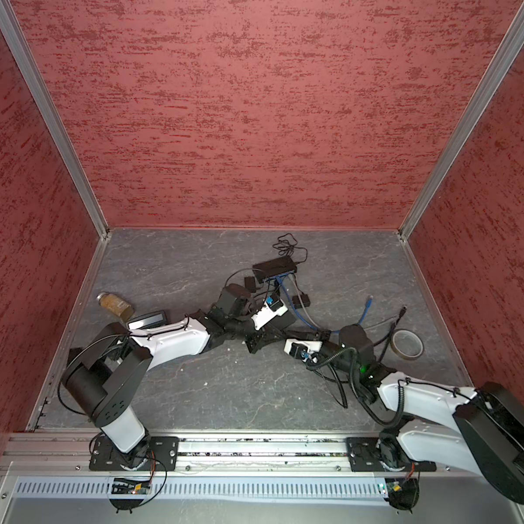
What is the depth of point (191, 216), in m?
1.23
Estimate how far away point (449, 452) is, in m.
0.54
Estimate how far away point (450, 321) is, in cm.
102.6
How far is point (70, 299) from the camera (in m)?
1.05
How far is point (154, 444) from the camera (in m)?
0.76
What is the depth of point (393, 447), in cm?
65.6
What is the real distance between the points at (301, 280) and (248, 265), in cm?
19.2
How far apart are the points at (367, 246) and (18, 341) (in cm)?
114.7
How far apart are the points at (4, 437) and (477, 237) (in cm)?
134.3
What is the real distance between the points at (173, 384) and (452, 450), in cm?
63.5
